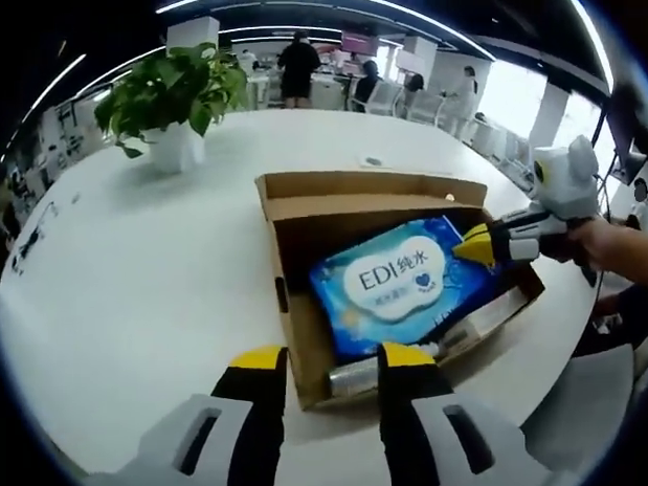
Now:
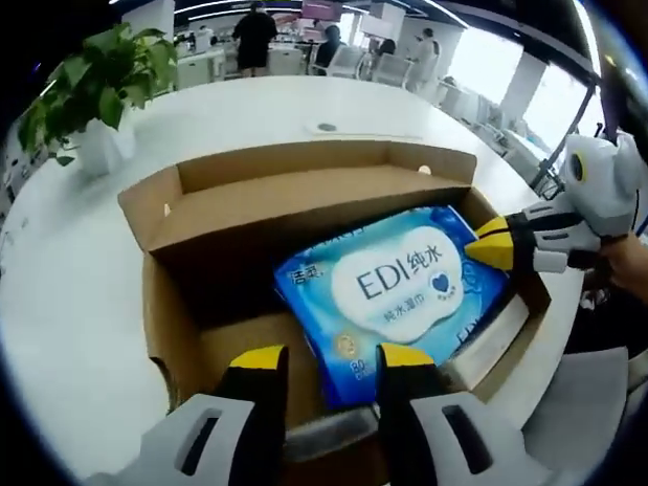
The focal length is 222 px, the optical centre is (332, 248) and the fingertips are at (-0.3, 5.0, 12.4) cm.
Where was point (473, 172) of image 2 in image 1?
[484, 198]
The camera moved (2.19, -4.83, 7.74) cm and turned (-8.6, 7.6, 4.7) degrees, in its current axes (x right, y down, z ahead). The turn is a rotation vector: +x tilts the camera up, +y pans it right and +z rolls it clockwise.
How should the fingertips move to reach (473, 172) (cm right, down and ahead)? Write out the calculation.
Same point in image 1: (484, 198)
Lens distortion: too large to triangulate
Estimated depth: about 20.0 cm
Right of the camera: about 15.7 cm
Down from the camera: about -8.5 cm
From the fingertips = (right, down, depth) - fingertips = (15.7, -8.5, 20.0) - (-0.3, 5.0, 12.4) = (16.0, -13.5, 7.6) cm
Between the fingers? no
